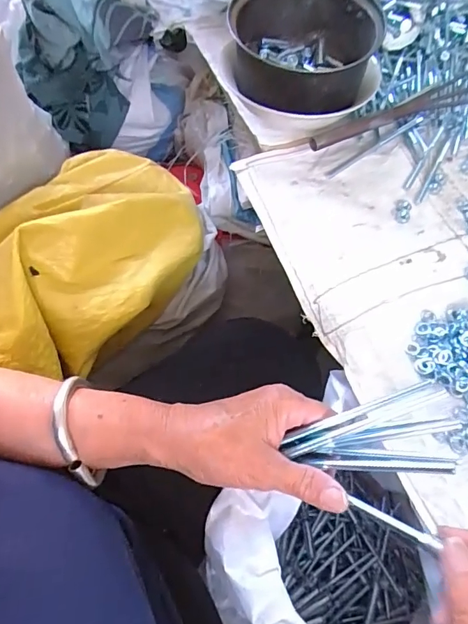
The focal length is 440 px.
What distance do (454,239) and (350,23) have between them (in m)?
0.291

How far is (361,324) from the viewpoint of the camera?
41.0 cm

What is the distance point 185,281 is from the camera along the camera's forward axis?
597 mm

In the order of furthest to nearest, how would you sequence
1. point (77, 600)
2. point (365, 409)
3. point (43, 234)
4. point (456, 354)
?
1. point (43, 234)
2. point (456, 354)
3. point (365, 409)
4. point (77, 600)

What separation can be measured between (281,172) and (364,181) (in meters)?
0.095

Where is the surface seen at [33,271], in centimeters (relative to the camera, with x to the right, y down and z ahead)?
(-20.2, -4.2, 44.4)

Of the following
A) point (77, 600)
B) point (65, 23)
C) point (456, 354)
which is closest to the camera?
point (77, 600)

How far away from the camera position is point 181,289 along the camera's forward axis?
595mm

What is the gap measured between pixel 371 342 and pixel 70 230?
32.0 cm

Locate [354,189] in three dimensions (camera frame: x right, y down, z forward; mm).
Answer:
(137, -140, 486)

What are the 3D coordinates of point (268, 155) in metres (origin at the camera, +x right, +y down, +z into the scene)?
(0.042, -0.191, 0.522)

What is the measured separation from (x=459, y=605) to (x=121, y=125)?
0.775 metres

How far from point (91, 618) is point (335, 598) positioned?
486 millimetres

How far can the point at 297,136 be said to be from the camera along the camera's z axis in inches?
21.09

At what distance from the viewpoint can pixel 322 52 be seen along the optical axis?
53.8 cm

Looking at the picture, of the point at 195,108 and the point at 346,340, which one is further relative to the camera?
the point at 195,108

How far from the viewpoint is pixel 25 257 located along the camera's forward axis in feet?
1.445

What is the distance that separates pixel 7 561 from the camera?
8.92 inches

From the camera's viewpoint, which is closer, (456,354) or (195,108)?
(456,354)

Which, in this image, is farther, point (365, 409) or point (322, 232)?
point (322, 232)

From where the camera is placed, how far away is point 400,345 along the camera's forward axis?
40.3cm

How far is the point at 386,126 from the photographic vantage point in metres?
0.516

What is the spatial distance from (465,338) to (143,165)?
1.600 feet
